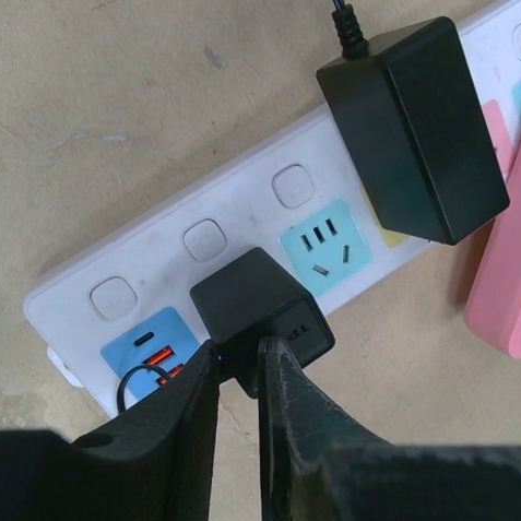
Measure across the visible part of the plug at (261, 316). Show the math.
Actual span ~ 3.3 cm
Edge pixels: (217, 345), (306, 289)
Apparent span = sqrt((306 - 217)**2 + (345 - 289)**2) = 105 px
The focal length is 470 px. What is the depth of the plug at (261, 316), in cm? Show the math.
Depth = focal length * actual span / apparent span = 470 * 3.3 / 105 = 14.8 cm
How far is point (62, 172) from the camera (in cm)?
19.3
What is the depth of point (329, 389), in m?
0.25
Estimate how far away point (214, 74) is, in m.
0.20
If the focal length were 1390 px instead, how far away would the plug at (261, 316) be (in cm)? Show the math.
Depth = focal length * actual span / apparent span = 1390 * 3.3 / 105 = 43.7 cm
